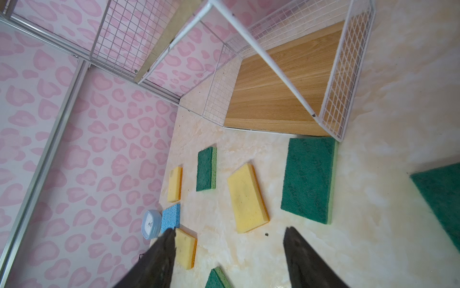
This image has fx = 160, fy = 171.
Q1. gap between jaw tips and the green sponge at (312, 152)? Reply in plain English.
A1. 8.2 in in a straight line.

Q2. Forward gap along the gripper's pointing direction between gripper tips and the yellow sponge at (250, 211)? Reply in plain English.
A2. Close to 6.3 in.

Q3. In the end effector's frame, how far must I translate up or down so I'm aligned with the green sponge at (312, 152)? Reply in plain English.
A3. You'd move 1.4 in down.

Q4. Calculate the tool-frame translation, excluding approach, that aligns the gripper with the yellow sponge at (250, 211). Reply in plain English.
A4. It's 1.7 in right and 6.3 in down.

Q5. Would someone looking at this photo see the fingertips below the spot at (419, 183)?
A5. Yes.

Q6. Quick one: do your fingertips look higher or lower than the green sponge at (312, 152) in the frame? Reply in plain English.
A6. The fingertips are lower in the frame.

